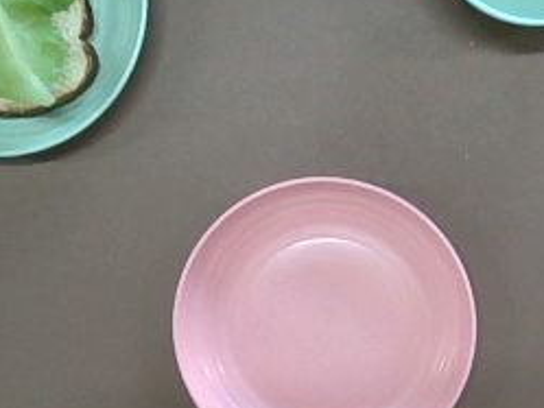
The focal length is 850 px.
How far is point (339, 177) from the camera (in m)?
0.564
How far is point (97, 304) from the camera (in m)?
0.575
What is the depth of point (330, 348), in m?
0.575
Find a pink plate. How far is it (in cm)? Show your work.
Pixel: (324, 326)
Edges: (173, 327), (477, 327)
Span in the image = 477 − 173 = 304 px
Real span ≈ 19.8 cm
Distance from the camera = focal length × real span / span in the image = 850 × 19.8 / 304 = 55.4 cm
